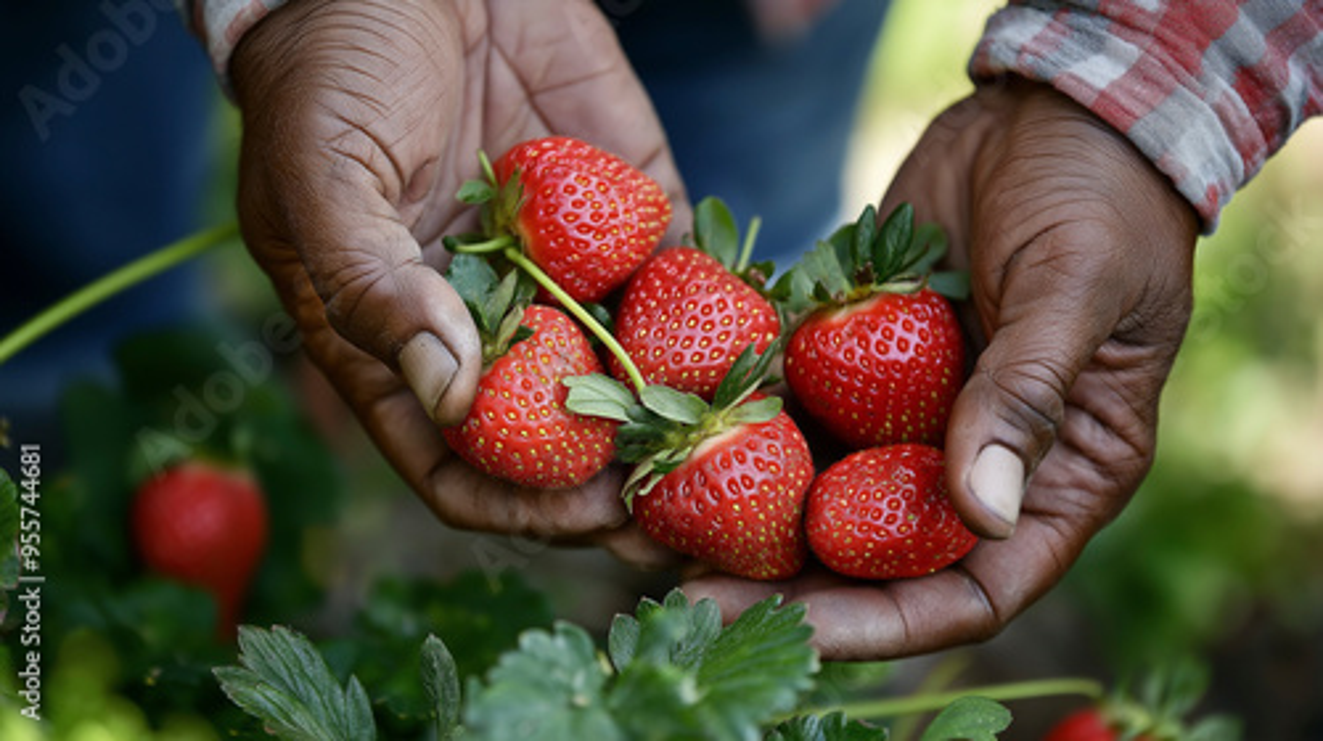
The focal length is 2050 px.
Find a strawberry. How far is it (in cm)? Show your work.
Location: (874, 334)
Opposite edges: (866, 210), (885, 443)
Span in the image = √((885 - 866)² + (443 - 210)²) = 234 px
True span ≈ 4.7 cm
Depth = focal length · true span / span in the image = 2050 · 4.7 / 234 = 41.2 cm
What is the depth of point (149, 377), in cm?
49.6
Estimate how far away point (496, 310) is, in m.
0.395
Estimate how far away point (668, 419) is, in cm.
39.1
